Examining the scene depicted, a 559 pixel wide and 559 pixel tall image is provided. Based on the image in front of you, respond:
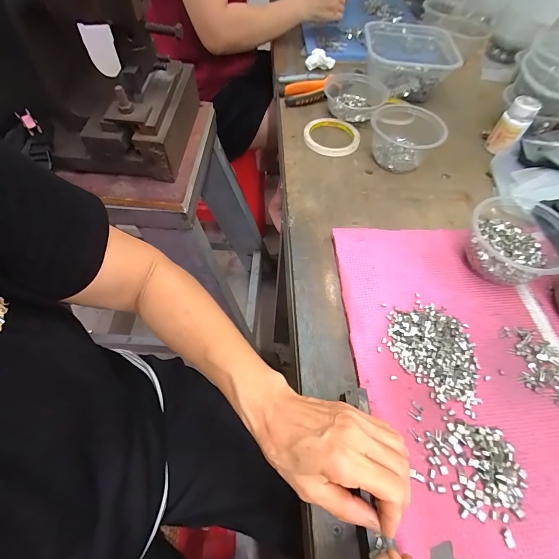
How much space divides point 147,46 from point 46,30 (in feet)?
0.414

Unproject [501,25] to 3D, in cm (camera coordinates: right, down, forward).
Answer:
(47.7, -54.7, 68.5)

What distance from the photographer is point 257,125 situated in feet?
2.968

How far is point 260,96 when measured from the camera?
2.716 feet

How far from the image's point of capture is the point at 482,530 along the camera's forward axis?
0.267 meters

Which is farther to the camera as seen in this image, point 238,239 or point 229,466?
point 238,239

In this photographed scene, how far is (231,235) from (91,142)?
0.570 metres

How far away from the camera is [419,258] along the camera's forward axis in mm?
417

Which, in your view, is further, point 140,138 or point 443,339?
point 140,138

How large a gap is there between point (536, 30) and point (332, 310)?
701mm

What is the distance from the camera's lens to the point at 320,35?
0.711m

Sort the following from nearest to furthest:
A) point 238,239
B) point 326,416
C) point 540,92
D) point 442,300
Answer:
point 326,416 → point 442,300 → point 540,92 → point 238,239

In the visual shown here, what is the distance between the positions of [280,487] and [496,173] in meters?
0.576

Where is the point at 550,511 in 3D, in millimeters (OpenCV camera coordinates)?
(235, 201, 276)

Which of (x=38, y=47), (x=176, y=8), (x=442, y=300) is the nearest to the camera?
(x=442, y=300)

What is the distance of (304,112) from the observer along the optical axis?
59.8 cm

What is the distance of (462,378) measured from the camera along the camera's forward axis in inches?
12.99

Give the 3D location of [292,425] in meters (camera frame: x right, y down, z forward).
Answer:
(0.010, 0.116, 0.253)

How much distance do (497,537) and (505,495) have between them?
0.108 ft

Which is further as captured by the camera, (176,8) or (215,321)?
(176,8)

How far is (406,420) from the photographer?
0.312 m

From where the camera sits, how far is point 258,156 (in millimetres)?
1173

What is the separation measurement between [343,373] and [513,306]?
22.7cm
